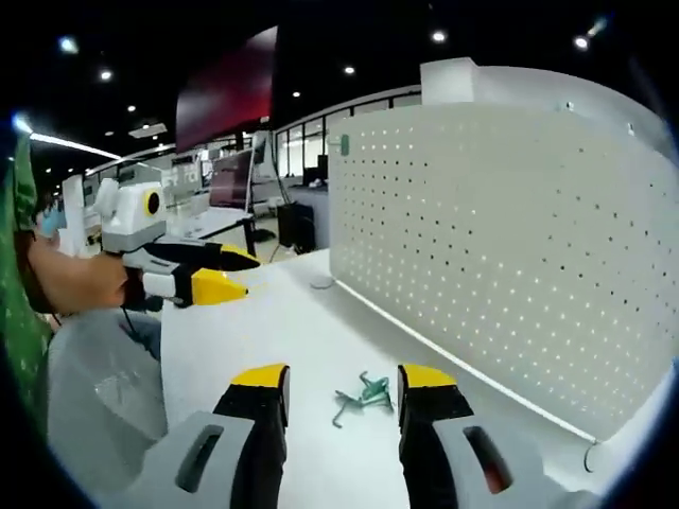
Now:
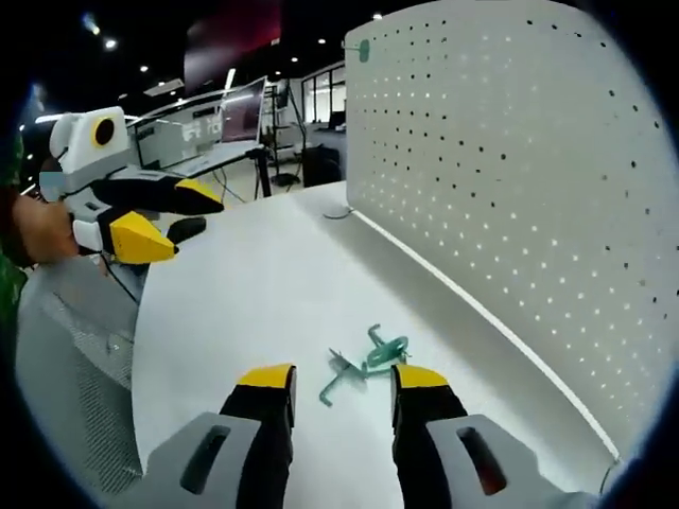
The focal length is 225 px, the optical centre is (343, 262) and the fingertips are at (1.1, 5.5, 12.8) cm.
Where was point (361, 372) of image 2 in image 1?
[359, 403]
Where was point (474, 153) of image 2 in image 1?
[444, 249]
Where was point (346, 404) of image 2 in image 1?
[349, 427]
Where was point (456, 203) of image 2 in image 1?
[431, 285]
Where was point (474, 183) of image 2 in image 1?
[447, 272]
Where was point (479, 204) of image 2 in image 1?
[451, 287]
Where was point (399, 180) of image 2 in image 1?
[380, 263]
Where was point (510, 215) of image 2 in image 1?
[478, 295]
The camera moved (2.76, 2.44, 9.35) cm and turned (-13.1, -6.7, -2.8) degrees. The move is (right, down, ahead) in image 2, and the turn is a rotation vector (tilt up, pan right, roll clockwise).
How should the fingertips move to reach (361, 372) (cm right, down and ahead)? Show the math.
Match in image 1: (359, 403)
Lens distortion: too large to triangulate
Depth ≈ 18.1 cm
Right of the camera ≈ 1.6 cm
Down from the camera ≈ 9.7 cm
Offset = (right, down, depth) - fingertips = (1.6, 9.7, 18.1) - (1.1, 5.5, 12.8) = (0.5, 4.2, 5.3) cm
Between the fingers? no
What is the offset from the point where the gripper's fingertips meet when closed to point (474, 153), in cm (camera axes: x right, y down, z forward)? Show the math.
Match in image 1: (444, 249)
Lens distortion: too large to triangulate
Depth ≈ 17.9 cm
Right of the camera ≈ 13.4 cm
Down from the camera ≈ -11.1 cm
Offset = (right, down, depth) - fingertips = (13.4, -11.1, 17.9) - (1.1, 5.5, 12.8) = (12.3, -16.6, 5.1) cm
Between the fingers? no
